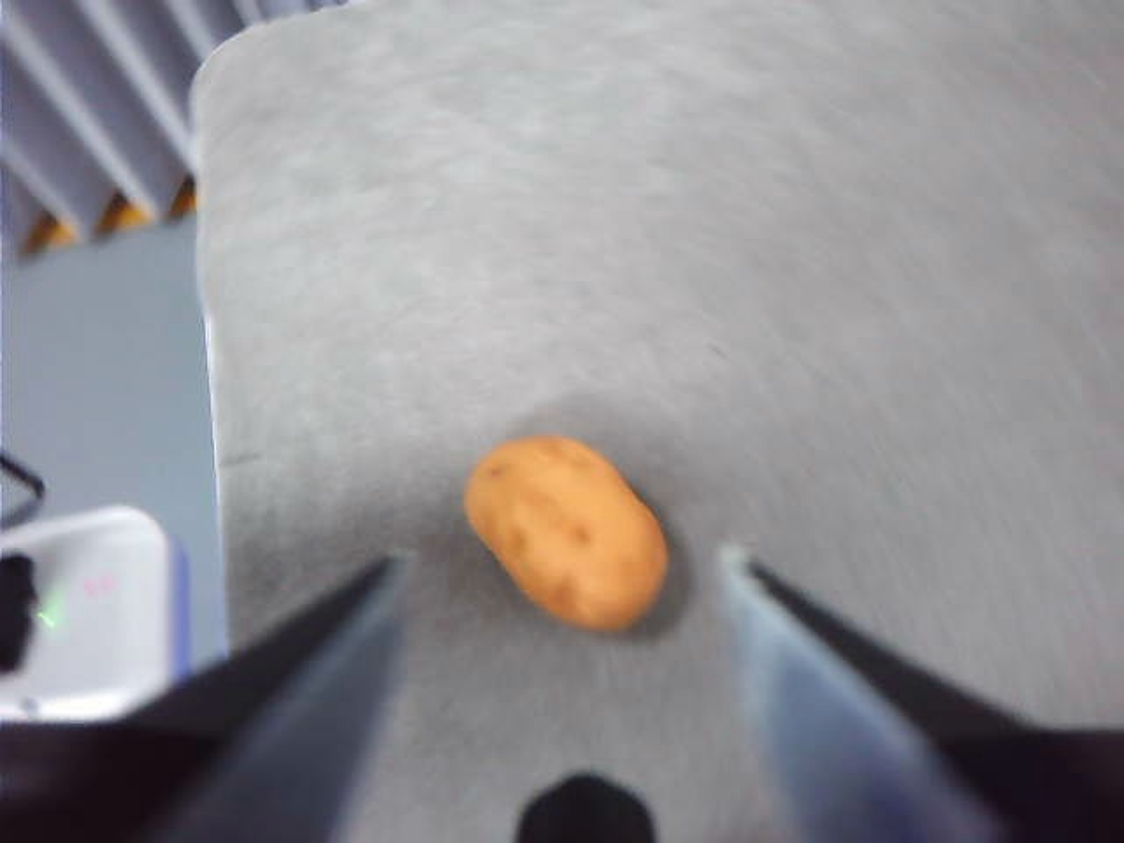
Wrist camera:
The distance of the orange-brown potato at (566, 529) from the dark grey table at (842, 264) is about 0.215 metres.
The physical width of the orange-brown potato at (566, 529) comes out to 0.059 metres.
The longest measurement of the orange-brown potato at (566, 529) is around 0.089 metres.
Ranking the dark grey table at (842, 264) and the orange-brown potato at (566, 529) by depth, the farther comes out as the dark grey table.
